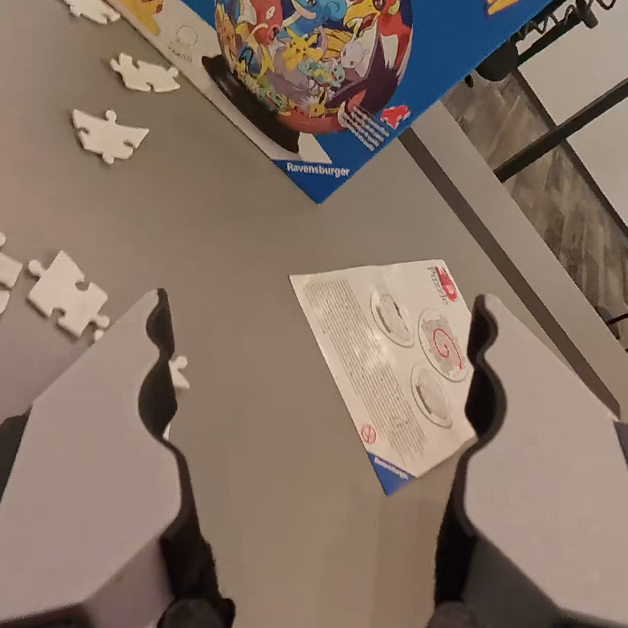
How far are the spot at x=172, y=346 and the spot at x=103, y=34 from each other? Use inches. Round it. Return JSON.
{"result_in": 11}
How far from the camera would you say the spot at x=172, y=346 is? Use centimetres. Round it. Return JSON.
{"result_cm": 13}
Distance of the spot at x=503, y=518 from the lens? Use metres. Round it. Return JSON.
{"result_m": 0.07}
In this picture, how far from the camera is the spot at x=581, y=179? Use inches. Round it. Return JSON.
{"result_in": 170}
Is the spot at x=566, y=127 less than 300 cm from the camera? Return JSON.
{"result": true}
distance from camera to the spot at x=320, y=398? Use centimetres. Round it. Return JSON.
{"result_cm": 30}
